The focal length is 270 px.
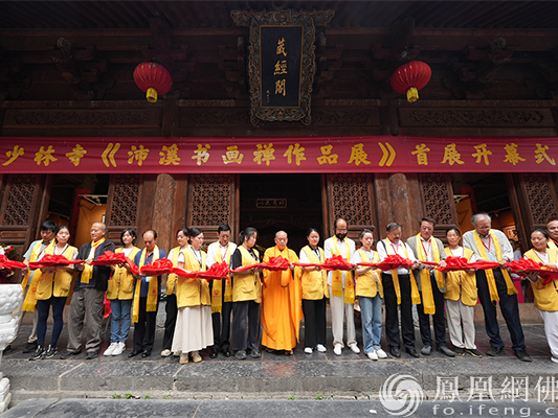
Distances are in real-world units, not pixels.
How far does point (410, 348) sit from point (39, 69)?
9395 millimetres

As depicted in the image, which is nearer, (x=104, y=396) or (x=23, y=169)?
(x=104, y=396)

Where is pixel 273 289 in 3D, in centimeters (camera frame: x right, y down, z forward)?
(-8, 118, 387)

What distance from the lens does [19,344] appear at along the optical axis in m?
4.09

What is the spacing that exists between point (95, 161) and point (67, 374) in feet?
14.1

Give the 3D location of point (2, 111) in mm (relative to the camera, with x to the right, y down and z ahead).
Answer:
(-6310, -2237, 6074)

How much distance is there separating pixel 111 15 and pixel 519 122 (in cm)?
896

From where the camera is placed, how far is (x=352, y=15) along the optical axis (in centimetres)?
510

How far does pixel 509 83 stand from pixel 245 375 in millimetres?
8531

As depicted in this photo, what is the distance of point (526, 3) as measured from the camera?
4780 millimetres

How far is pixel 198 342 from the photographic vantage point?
3.36 meters

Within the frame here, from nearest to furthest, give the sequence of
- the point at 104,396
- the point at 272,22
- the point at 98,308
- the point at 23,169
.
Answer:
the point at 104,396 → the point at 98,308 → the point at 272,22 → the point at 23,169

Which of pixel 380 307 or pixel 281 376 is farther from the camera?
pixel 380 307

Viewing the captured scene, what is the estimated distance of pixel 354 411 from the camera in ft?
8.17

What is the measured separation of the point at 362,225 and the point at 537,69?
5.71 metres

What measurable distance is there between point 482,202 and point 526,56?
6.46 m

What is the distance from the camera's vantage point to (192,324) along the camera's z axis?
11.1ft

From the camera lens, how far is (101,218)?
32.7 feet

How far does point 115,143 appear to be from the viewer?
5.87m

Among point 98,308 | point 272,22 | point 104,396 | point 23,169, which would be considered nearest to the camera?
point 104,396

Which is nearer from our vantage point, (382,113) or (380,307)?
(380,307)

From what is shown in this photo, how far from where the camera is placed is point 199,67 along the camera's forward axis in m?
6.14

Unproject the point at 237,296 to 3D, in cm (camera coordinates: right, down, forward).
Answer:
(-57, 118, 361)
